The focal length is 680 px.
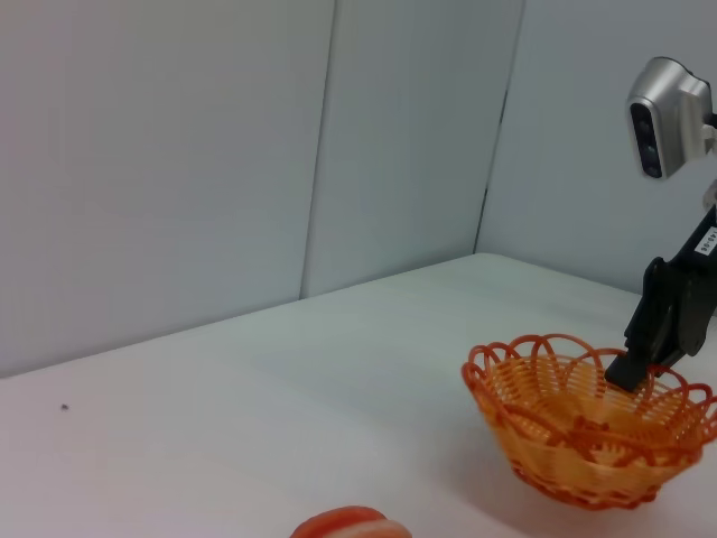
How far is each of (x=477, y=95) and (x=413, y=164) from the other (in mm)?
151

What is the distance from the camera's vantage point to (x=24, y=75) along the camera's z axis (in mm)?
393

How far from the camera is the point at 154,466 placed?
0.373m

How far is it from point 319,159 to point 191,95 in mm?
162

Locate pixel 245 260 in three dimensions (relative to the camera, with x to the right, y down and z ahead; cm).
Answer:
(-9.0, -1.0, 58.5)

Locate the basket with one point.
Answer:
(587, 430)

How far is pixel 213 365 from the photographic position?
0.499 meters

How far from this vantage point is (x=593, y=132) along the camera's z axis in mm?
862

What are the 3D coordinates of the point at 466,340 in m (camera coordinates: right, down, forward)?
(0.105, 0.062, 0.621)

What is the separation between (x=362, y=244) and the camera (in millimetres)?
724

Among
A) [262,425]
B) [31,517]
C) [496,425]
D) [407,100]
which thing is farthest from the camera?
[407,100]

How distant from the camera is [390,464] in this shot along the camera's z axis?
406mm

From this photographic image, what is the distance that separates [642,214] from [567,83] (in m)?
0.190

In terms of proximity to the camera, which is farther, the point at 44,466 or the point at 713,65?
the point at 713,65

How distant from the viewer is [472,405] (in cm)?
49.7

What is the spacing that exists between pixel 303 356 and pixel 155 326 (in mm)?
116

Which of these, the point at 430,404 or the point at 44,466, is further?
the point at 430,404

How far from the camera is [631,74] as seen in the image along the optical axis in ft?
2.708
